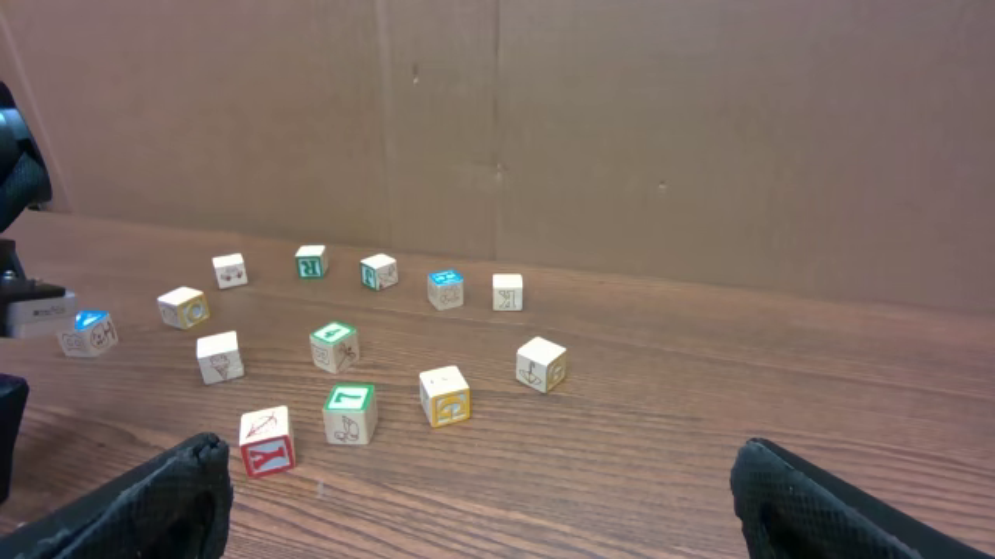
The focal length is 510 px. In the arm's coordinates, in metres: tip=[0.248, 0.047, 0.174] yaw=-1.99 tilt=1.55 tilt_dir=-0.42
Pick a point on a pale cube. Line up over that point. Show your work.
Pale cube: pixel (350, 404)
Where the gripper would land: below the image
Error right in the image: about -0.097 m
Error up in the image: about 0.203 m
Image right, in the arm's axes = (cos(yaw), sin(yaw)) = (cos(-1.99), sin(-1.99)) = (-0.407, -0.913)
Image up, in the arm's axes = (-sin(yaw), cos(yaw)) = (0.913, -0.407)
Move = error right * image right + error up * image up = -0.097 * (-0.407, -0.913) + 0.203 * (0.913, -0.407) = (0.225, 0.006) m
Goal = tip + move = (0.248, 0.047) + (0.225, 0.006) = (0.473, 0.053) m
Length of the move = sqrt(0.225^2 + 0.006^2) = 0.225 m
Lined up already (within 0.02 m)? 0.225 >= 0.02, so no
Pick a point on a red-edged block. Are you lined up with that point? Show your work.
Red-edged block: pixel (268, 457)
Where the gripper would land: below the image
Error right in the image: about -0.143 m
Error up in the image: about 0.169 m
Image right, in the arm's axes = (cos(yaw), sin(yaw)) = (cos(-1.99), sin(-1.99)) = (-0.407, -0.913)
Image up, in the arm's axes = (-sin(yaw), cos(yaw)) = (0.913, -0.407)
Move = error right * image right + error up * image up = -0.143 * (-0.407, -0.913) + 0.169 * (0.913, -0.407) = (0.212, 0.062) m
Goal = tip + move = (0.248, 0.047) + (0.212, 0.062) = (0.460, 0.109) m
Length of the move = sqrt(0.212^2 + 0.062^2) = 0.221 m
Lined up (within 0.02 m)? 0.221 >= 0.02, so no
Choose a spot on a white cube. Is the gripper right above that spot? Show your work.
White cube: pixel (540, 367)
Where the gripper would land: below the image
Error right in the image: about 0.038 m
Error up in the image: about 0.257 m
Image right, in the arm's axes = (cos(yaw), sin(yaw)) = (cos(-1.99), sin(-1.99)) = (-0.407, -0.913)
Image up, in the arm's axes = (-sin(yaw), cos(yaw)) = (0.913, -0.407)
Move = error right * image right + error up * image up = 0.038 * (-0.407, -0.913) + 0.257 * (0.913, -0.407) = (0.219, -0.139) m
Goal = tip + move = (0.248, 0.047) + (0.219, -0.139) = (0.467, -0.092) m
Length of the move = sqrt(0.219^2 + (-0.139)^2) = 0.259 m
Lined up (within 0.02 m)? 0.259 >= 0.02, so no
